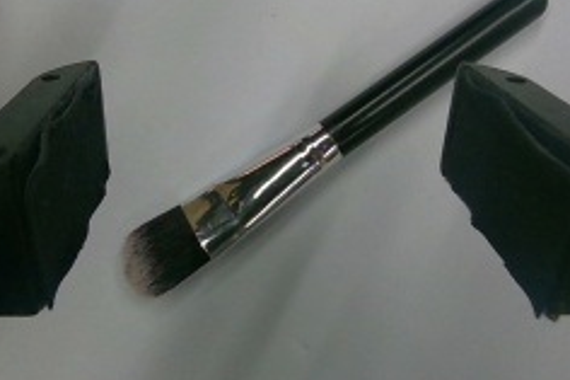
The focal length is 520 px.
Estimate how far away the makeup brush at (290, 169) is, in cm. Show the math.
True span ≈ 13.8 cm
Endpoints: (129, 274), (545, 6)
Span in the image = √((545 - 129)² + (274 - 6)²) = 495 px
Depth = focal length × true span / span in the image = 520 × 13.8 / 495 = 14.5 cm
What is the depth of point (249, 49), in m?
0.155
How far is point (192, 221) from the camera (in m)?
0.144
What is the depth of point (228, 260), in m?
0.146
